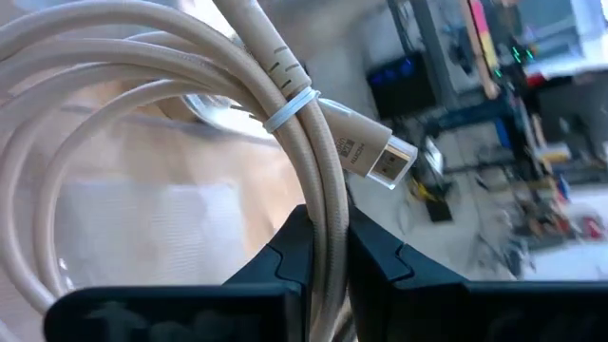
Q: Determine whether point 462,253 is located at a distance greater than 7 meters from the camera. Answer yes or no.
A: no
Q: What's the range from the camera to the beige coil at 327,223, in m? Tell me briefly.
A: Depth: 0.09 meters.
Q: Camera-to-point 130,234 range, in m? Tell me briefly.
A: Looks like 0.25 meters.
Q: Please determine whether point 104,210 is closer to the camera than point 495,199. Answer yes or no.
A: yes
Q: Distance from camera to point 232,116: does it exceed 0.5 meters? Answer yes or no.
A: no
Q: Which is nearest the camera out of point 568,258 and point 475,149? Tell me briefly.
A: Point 475,149, it seems.
